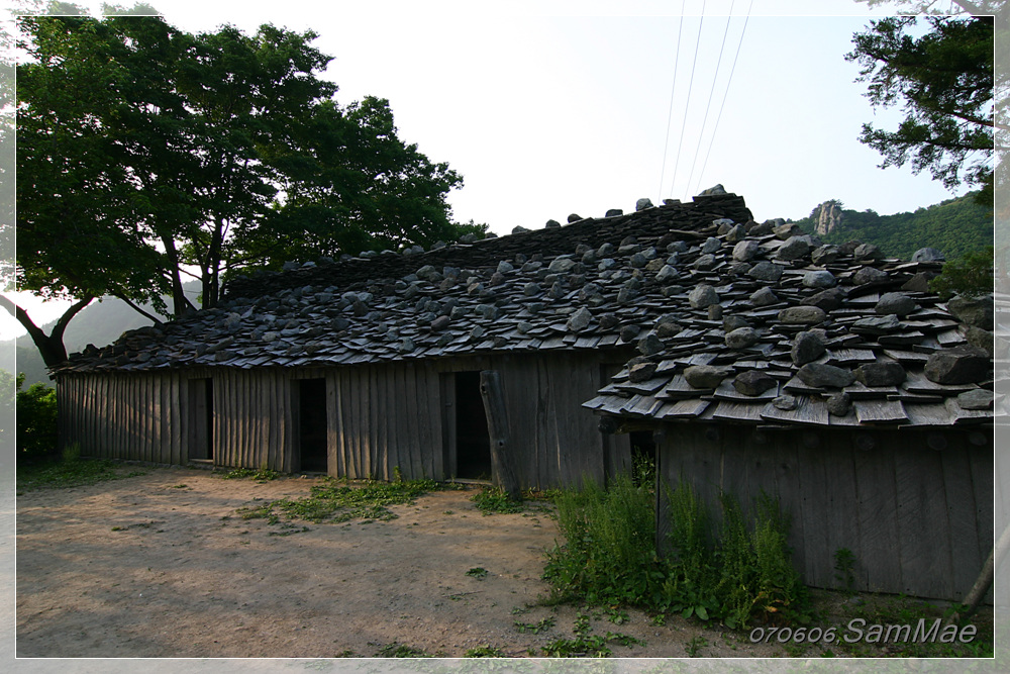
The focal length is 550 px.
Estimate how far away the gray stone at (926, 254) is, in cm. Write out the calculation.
Edges: (911, 257), (945, 257)
Physical span: about 36.4 cm
Span in pixels = 945 - 911 = 34 px
Depth = focal length * physical span / span in pixels = 550 * 36.4 / 34 = 588.8 cm
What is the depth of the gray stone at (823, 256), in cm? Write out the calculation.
Edges: (811, 257), (838, 251)
Physical span: about 35.4 cm
Span in pixels = sqrt((838 - 811)^2 + (257 - 251)^2) = 28 px
Depth = focal length * physical span / span in pixels = 550 * 35.4 / 28 = 695.4 cm
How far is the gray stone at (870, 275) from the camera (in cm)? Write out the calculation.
Edges: (852, 277), (888, 275)
Physical span: about 38.3 cm
Span in pixels = sqrt((888 - 852)^2 + (277 - 275)^2) = 36 px
Depth = focal length * physical span / span in pixels = 550 * 38.3 / 36 = 585.1 cm
